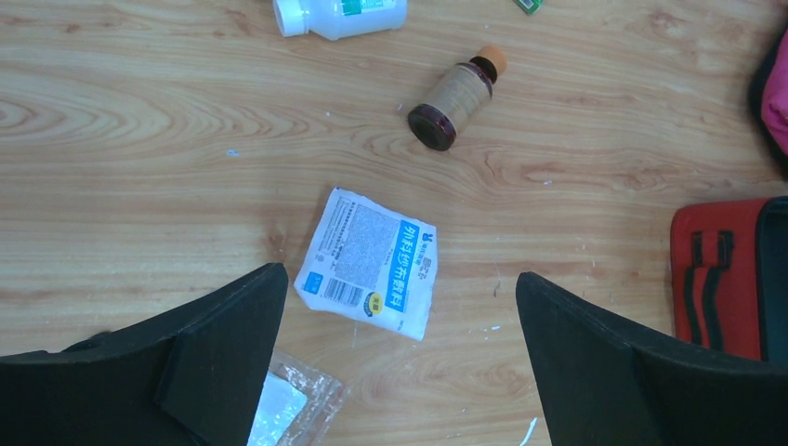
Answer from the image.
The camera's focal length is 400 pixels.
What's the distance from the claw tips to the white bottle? The white bottle is 24.1 cm away.
